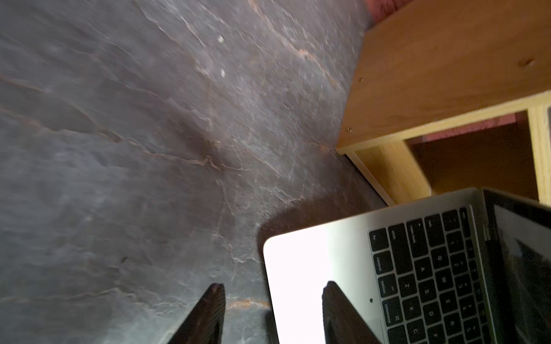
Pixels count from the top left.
> Along the viewing direction, how far away is the floor at (x=139, y=151)?
0.130 meters
> How far apart, point to point, are the floor at (x=139, y=151) and the keys at (x=429, y=280)?
0.253 meters
> Compute the norm of the vector from pixel (x=459, y=275) to pixel (x=425, y=131).
0.129 meters
> If I'm looking through this camera, how far away is the keys at (x=429, y=280)?
0.188 meters
> Distance of pixel (x=332, y=182) from the lens?
0.263 meters
> Could you estimate how far pixel (x=141, y=287) is from the camera?
0.120 meters
